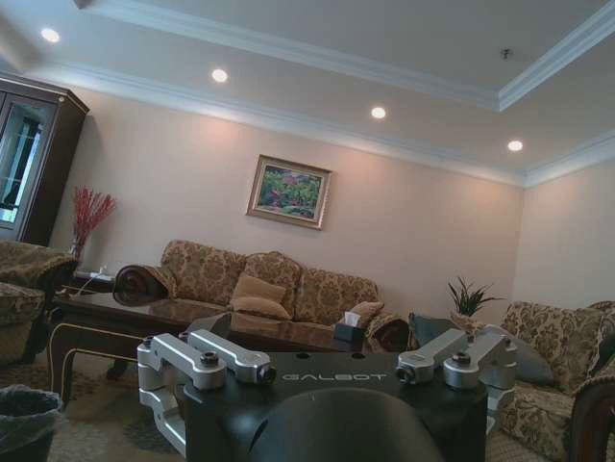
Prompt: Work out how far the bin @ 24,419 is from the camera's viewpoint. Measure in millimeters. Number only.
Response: 999

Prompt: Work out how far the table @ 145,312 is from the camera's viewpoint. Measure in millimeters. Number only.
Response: 1632

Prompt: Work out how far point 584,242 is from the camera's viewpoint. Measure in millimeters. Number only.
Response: 3229

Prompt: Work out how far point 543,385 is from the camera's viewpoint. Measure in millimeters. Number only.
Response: 2106

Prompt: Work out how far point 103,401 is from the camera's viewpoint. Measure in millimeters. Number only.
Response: 1844

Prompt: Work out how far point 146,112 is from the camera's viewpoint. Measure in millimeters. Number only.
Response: 3833

